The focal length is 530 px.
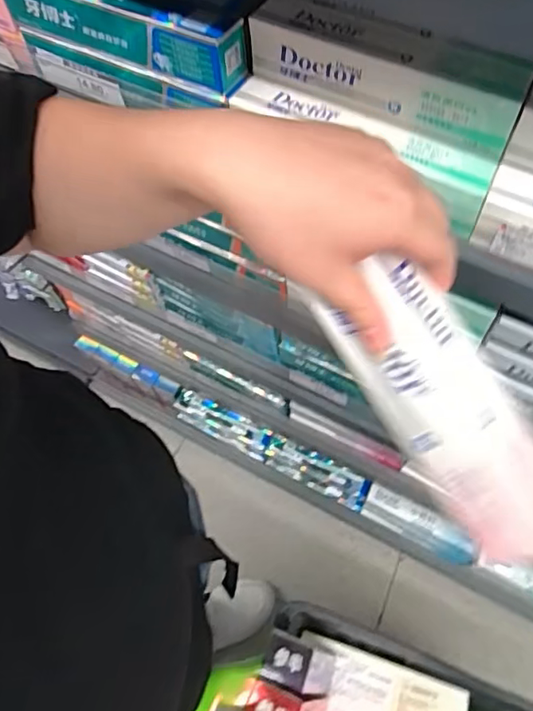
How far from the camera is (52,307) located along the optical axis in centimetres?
146.0

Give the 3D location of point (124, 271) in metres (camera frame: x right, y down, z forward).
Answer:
(-0.223, -0.146, 0.898)

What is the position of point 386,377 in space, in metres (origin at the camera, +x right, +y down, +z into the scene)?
(0.074, 0.010, 0.324)

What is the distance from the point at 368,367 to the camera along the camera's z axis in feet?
1.089

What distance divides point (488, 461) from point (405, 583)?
1.096m

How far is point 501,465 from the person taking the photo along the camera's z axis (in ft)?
1.066

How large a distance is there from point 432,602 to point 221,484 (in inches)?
21.06

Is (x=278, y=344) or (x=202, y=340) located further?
(x=202, y=340)

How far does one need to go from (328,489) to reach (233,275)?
2.230 feet

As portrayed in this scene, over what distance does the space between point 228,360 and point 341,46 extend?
0.666 meters

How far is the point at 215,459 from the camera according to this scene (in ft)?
4.567

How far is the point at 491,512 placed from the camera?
0.344 metres

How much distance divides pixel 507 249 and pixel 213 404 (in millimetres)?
896

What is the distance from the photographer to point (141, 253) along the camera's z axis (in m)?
0.770

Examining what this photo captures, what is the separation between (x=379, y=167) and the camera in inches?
9.66

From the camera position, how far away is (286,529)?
1398mm

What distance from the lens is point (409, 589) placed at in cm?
131.7

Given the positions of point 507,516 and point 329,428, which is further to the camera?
point 329,428

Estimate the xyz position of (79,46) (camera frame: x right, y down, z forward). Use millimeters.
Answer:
(-171, -281, 460)

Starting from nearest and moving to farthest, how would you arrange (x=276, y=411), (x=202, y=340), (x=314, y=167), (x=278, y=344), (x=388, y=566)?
1. (x=314, y=167)
2. (x=278, y=344)
3. (x=202, y=340)
4. (x=276, y=411)
5. (x=388, y=566)

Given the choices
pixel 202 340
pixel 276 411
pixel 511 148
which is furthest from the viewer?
pixel 276 411

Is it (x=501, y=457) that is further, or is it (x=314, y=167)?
(x=501, y=457)

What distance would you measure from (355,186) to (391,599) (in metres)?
1.268
